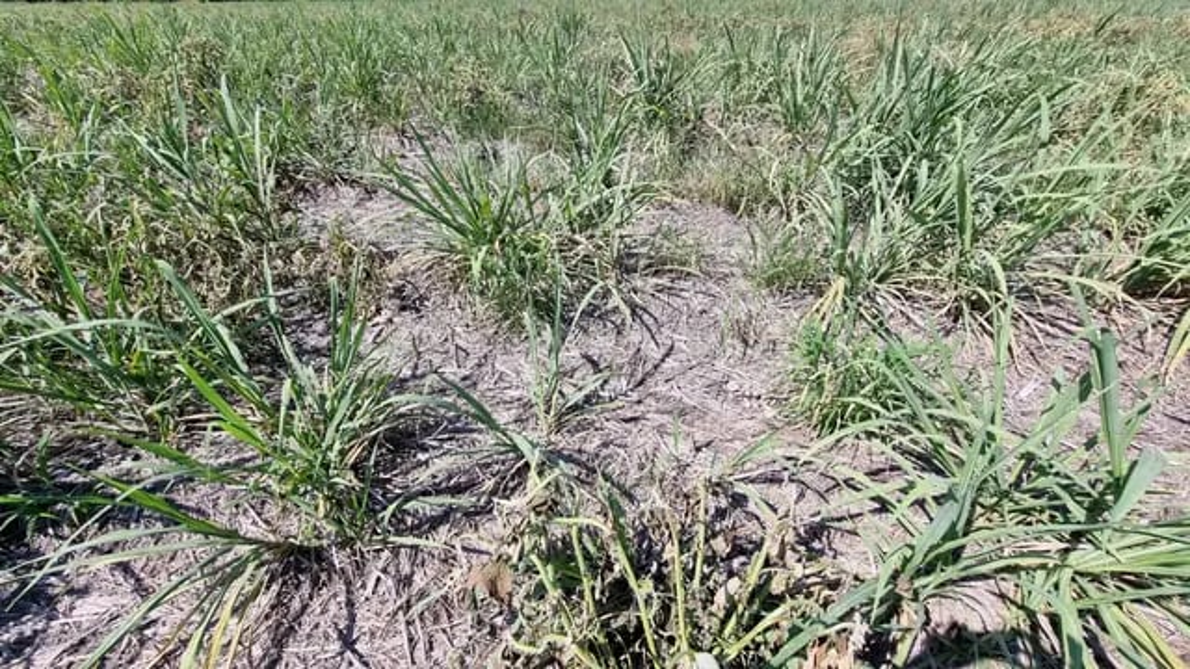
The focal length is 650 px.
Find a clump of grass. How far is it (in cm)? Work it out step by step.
Pixel: (530, 222)
Edges: (385, 184), (631, 222)
Apparent size = √((631 − 385)² + (222 − 184)²) = 249 px
True size ≈ 85.0 cm
Depth = focal length × true size ÷ apparent size = 650 × 85.0 ÷ 249 = 221.9 cm
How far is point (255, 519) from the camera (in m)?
1.60
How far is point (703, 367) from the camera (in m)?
2.05
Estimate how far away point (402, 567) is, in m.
1.54
